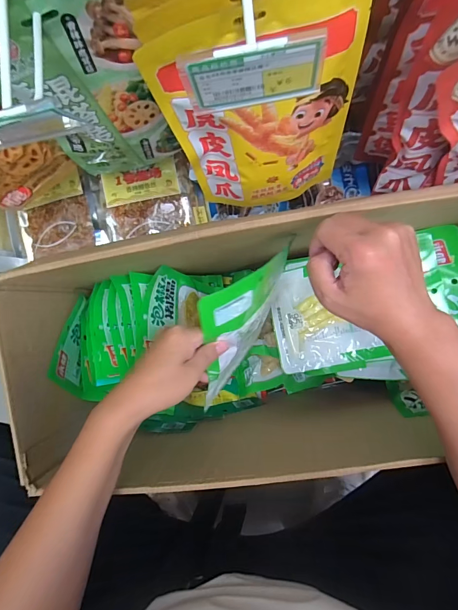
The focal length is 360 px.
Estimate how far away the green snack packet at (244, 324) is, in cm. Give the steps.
Edge pixels: (288, 245), (206, 409)
Actual span ≈ 22.7 cm
Apparent span = sqrt((288 - 206)^2 + (409 - 245)^2) = 183 px
Depth = focal length * actual span / apparent span = 360 * 22.7 / 183 = 44.7 cm
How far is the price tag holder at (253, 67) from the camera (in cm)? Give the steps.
Edge pixels: (180, 77), (324, 50)
Actual span ≈ 8.4 cm
Apparent span = sqrt((324 - 180)^2 + (77 - 50)^2) = 147 px
Depth = focal length * actual span / apparent span = 360 * 8.4 / 147 = 20.6 cm
